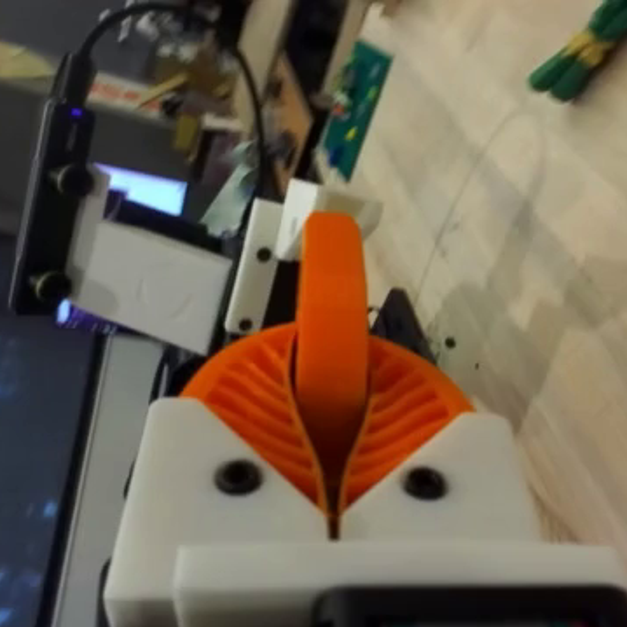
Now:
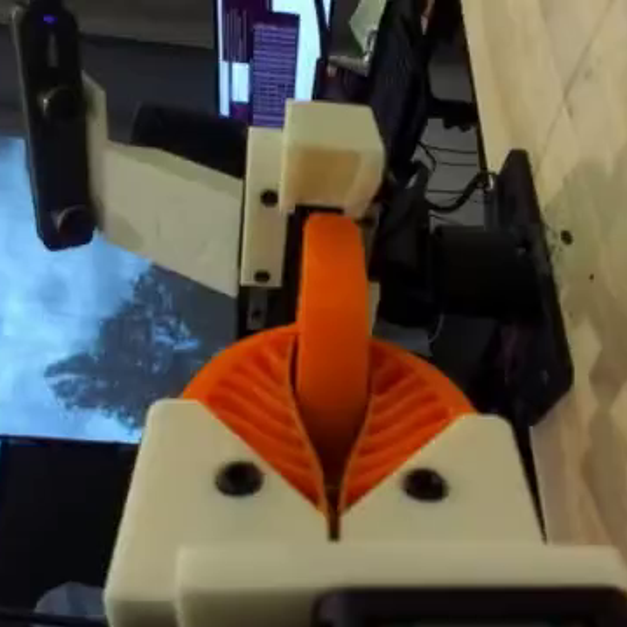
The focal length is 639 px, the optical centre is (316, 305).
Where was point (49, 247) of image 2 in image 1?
[23, 311]
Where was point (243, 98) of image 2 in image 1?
hidden
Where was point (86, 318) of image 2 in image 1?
out of view
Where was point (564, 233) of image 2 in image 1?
[448, 340]
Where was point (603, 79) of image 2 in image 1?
[468, 226]
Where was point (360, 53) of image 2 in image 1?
hidden
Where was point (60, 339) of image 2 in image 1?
out of view
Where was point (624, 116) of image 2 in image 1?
[490, 247]
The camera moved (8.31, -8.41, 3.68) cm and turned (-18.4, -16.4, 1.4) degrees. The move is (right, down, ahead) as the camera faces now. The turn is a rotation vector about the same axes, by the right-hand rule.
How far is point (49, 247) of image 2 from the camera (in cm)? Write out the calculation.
Match in image 1: (23, 311)
Lens distortion: small
Corrected for the turn = (23, 311) rotated by (18.4, 16.4, -1.4) degrees = (214, 111)
Parallax in x = 214 - 49 = 165 px
Pixels from centre = 214 - 316 = -102 px
Depth = (focal length * move right - pixels from centre * move ahead) / parallax = (639 * 8.31 - (-102) * 3.68) / 165 = (5310.09 - (-375.36)) / 165 = 5685.45 / 165 = 34.5 cm
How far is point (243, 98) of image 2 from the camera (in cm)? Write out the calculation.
Match in image 1: hidden, so can't triangulate
Depth ~ 192.6 cm
